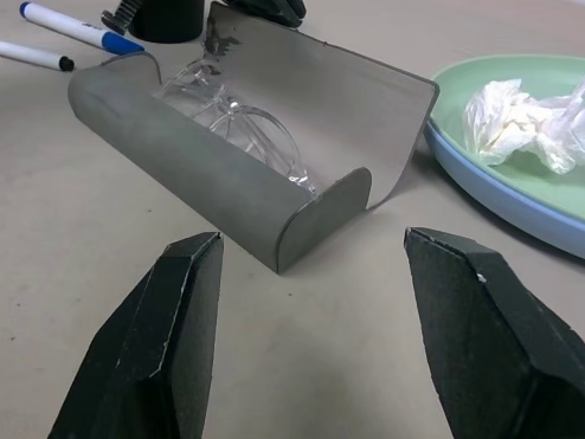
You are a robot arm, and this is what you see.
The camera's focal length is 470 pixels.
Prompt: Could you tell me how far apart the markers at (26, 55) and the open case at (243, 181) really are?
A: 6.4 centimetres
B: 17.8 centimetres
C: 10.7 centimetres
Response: B

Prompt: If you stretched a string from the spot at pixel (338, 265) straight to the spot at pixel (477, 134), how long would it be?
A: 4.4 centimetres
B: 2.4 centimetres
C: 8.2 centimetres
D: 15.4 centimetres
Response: C

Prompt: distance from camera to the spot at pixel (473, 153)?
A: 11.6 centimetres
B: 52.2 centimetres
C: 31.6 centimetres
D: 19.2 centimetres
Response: D

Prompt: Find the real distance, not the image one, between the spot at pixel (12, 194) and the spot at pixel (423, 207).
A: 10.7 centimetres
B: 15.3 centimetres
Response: B

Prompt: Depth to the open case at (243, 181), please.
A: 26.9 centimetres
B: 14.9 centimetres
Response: B

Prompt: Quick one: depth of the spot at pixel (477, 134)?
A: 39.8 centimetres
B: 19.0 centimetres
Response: B

